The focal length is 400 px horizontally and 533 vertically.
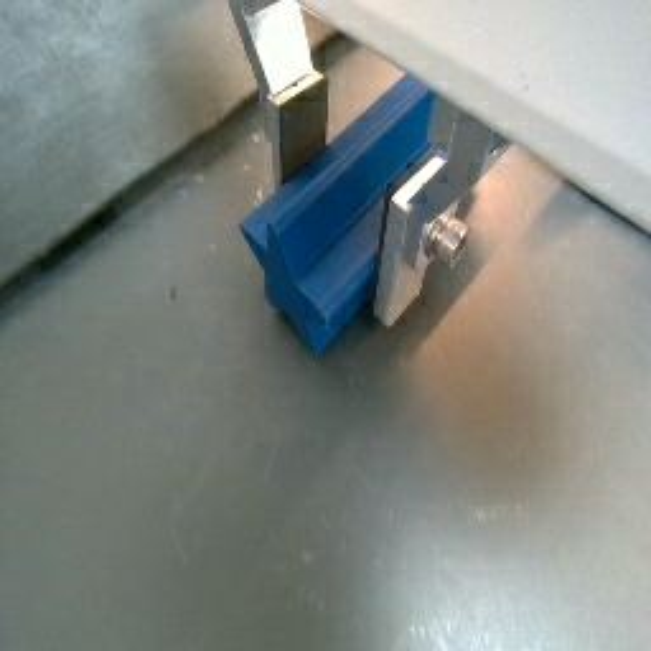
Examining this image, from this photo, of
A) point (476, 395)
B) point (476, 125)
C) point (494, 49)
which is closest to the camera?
point (494, 49)

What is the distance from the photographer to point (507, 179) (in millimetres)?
180

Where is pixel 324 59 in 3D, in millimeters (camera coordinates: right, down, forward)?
(4, -118, 232)

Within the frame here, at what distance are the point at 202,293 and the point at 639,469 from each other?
0.159 m

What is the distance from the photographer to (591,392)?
134 millimetres

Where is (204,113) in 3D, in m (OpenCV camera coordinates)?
(-0.056, -0.079, 0.195)

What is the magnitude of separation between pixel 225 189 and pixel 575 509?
168 millimetres

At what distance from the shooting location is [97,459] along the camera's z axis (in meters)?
0.135

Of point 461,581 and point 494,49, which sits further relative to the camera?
point 461,581

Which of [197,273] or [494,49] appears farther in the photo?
[197,273]

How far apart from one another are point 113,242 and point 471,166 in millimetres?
153

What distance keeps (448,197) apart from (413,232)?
12mm

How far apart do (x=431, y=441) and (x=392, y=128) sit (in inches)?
3.36

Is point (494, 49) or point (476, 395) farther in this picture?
point (476, 395)

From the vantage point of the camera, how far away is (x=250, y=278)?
0.165 meters

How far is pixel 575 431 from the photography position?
12.8cm

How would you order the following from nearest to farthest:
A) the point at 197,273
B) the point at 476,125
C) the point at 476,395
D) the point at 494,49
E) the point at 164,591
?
the point at 494,49
the point at 476,125
the point at 164,591
the point at 476,395
the point at 197,273

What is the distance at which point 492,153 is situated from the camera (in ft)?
0.319

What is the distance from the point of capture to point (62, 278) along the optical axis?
17.2 centimetres

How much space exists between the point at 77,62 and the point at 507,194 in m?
0.193

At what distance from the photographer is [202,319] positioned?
0.157 metres

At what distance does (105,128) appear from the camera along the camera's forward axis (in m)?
0.176

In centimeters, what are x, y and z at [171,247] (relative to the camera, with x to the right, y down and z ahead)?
(-6.4, -2.7, 17.5)
